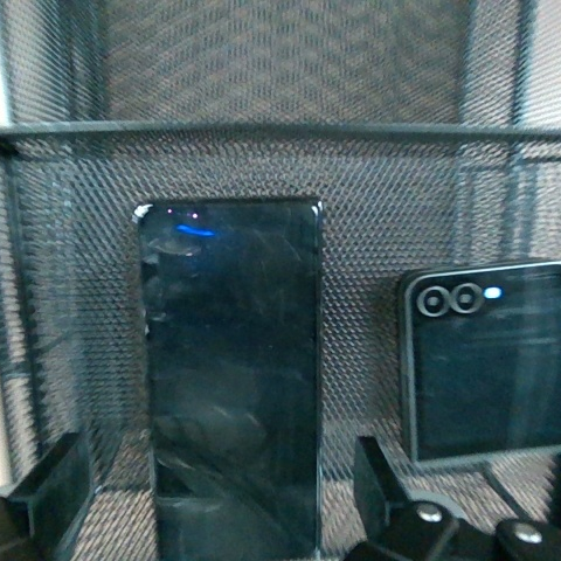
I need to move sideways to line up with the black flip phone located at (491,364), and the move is 0.107 meters to the right.
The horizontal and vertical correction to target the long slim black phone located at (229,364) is 0.001 meters to the right and 0.026 meters up.
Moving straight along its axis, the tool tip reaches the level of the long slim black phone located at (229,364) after 0.017 meters.
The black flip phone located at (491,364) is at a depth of 0.183 meters.
